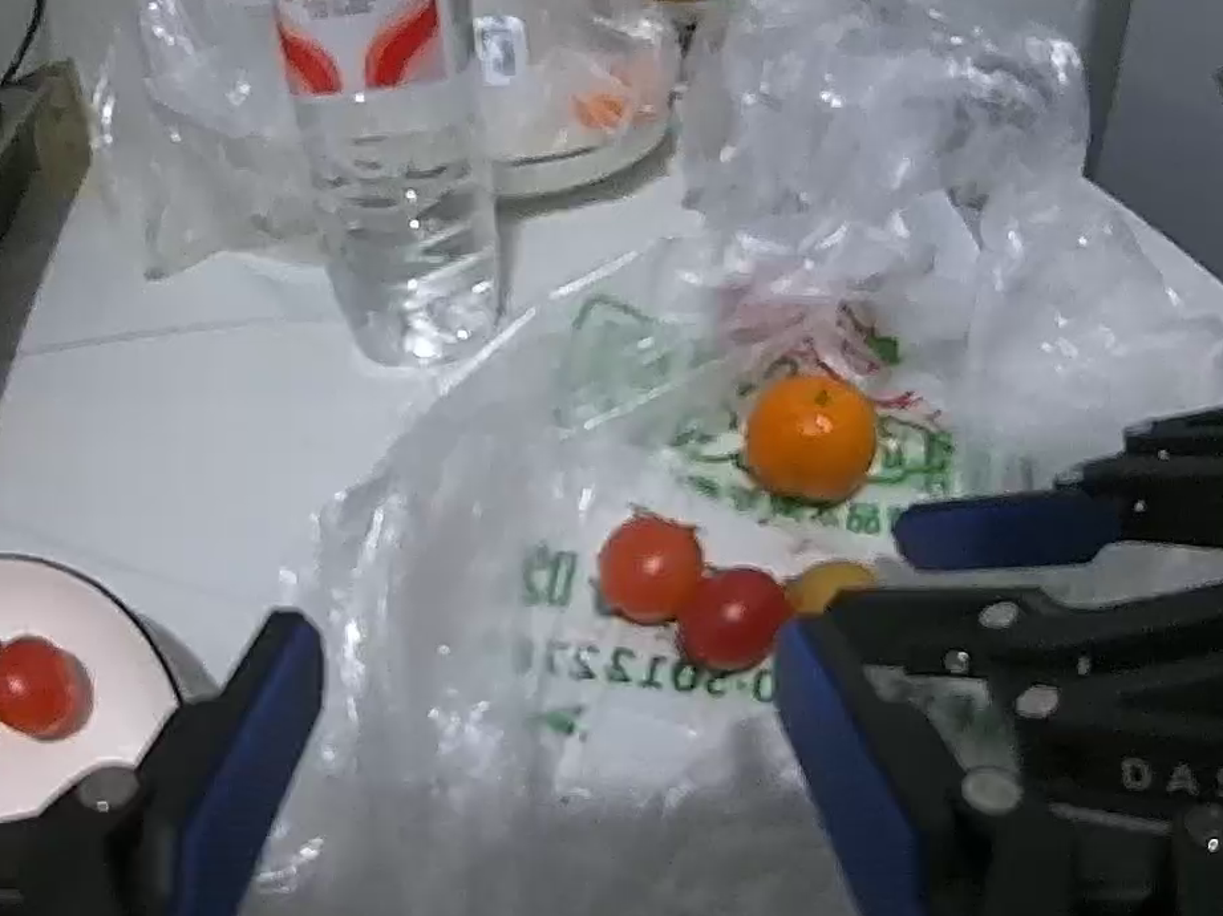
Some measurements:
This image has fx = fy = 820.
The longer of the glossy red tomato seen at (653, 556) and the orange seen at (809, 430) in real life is the orange.
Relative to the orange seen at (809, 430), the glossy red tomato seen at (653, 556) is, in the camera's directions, 4.9 centimetres to the left, 3.2 centimetres down and 2.0 centimetres back.
